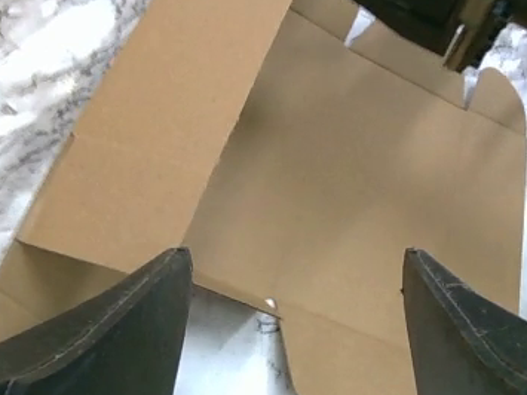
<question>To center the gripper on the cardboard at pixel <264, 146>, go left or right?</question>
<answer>left</answer>
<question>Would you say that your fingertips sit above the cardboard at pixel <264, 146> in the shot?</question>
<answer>no</answer>
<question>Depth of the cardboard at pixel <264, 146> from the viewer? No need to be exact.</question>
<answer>31 centimetres</answer>
